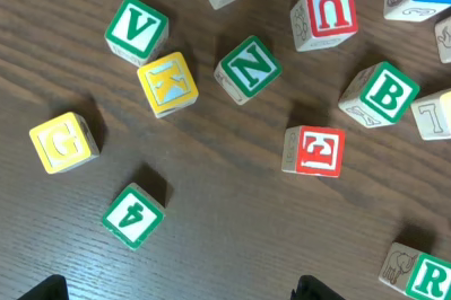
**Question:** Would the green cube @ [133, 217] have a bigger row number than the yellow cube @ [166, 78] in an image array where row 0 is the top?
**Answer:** yes

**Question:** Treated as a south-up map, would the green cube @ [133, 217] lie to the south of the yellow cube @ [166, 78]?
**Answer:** no

